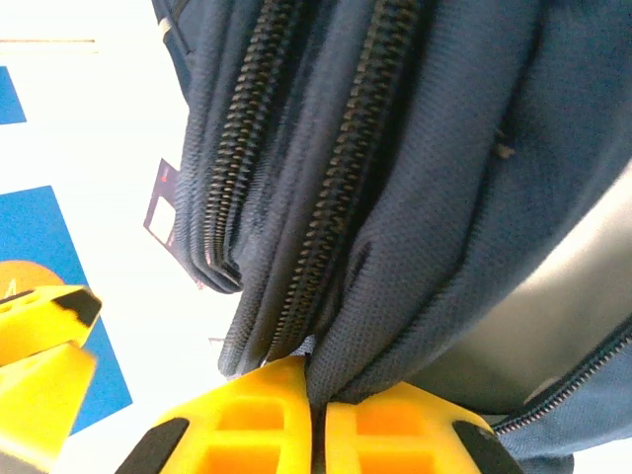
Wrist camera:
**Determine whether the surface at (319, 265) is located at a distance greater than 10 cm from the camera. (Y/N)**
N

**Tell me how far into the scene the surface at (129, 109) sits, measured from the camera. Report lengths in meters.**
roughly 0.617 m

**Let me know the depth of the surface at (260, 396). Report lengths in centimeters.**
roughly 7.1 cm

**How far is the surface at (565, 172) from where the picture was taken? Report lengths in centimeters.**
roughly 5.6 cm

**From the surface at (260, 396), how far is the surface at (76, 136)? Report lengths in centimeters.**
roughly 76.5 cm

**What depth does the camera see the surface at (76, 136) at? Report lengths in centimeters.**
roughly 68.2 cm

